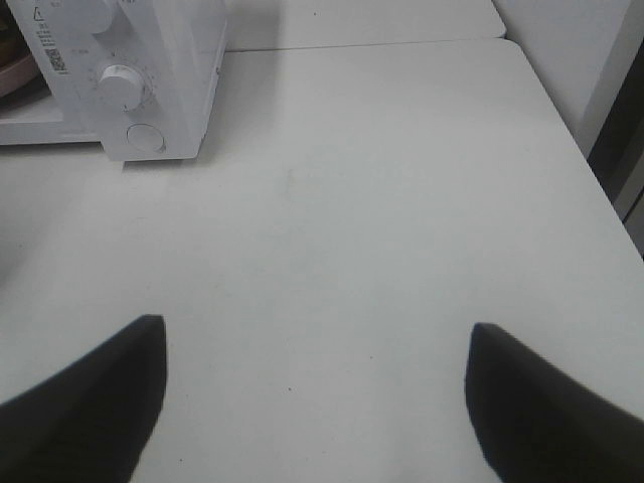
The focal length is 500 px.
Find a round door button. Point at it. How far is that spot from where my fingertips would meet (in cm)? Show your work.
Where the fingertips would meet: at (323, 353), depth ≈ 12.0 cm
Round door button: at (144, 136), depth ≈ 50.3 cm
Ahead = object depth − fingertip depth = 50.3 − 12.0 = 38.3 cm
Right of the fingertips ≈ -17.8 cm
Down from the fingertips ≈ -11.8 cm
Straight-line distance = √(ahead² + right² + down²) = √(38.3² + (-17.8)² + (-11.8)²) = 43.9 cm
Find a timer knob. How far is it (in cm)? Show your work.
Pixel: (122, 85)
Opposite edges: (112, 106), (131, 68)
Span in the image = √((131 − 112)² + (106 − 68)²) = 42 px
True span ≈ 3.9 cm
Distance from the camera = focal length × true span ÷ span in the image = 500 × 3.9 ÷ 42 = 46.4 cm
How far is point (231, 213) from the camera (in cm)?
48.8
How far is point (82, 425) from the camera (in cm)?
7.5
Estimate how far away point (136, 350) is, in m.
0.097
